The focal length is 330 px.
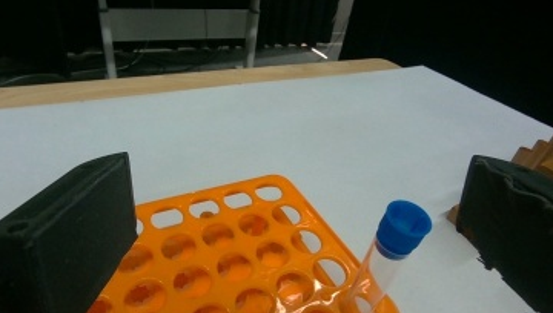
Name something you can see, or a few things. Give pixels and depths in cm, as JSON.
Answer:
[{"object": "orange rack", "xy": [246, 269], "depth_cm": 17.7}]

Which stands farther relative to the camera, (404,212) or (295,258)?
(295,258)

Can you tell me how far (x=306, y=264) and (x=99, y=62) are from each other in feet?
6.960

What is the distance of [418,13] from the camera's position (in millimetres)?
1246

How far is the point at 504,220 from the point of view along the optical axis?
7.4 centimetres

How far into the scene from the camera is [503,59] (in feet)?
3.339

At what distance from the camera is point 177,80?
494mm

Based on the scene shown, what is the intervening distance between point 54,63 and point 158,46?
766 mm

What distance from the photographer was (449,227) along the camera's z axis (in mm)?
294

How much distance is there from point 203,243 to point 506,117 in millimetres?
523

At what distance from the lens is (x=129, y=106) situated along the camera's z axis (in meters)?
0.374

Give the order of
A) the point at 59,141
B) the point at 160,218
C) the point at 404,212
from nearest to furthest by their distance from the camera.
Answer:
the point at 404,212, the point at 160,218, the point at 59,141

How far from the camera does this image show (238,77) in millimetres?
535

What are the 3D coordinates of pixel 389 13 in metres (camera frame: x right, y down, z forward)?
(0.456, -0.583, 1.361)

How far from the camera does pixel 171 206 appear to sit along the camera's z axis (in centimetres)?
19.9

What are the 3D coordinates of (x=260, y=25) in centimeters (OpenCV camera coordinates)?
(-11.6, -92.2, 232.9)

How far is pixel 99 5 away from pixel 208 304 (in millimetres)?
1634

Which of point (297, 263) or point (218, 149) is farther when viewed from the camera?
point (218, 149)
